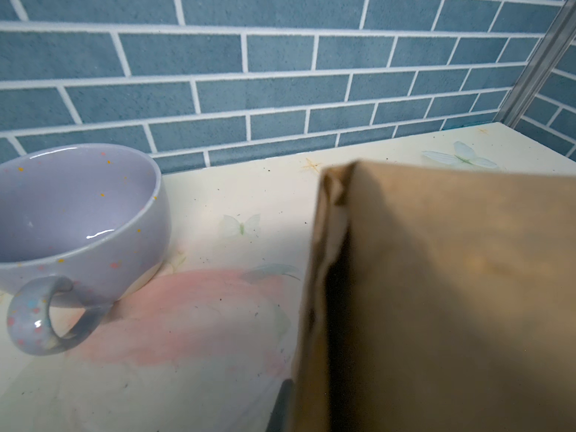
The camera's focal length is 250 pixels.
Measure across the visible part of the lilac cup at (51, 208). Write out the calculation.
True size: about 12.3 cm
Edge pixels: (14, 159), (119, 298)
Size in the image = sqrt((119 - 14)^2 + (298 - 159)^2) = 174 px
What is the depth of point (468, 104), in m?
0.51
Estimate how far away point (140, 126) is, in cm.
30.3
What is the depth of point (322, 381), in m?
0.08
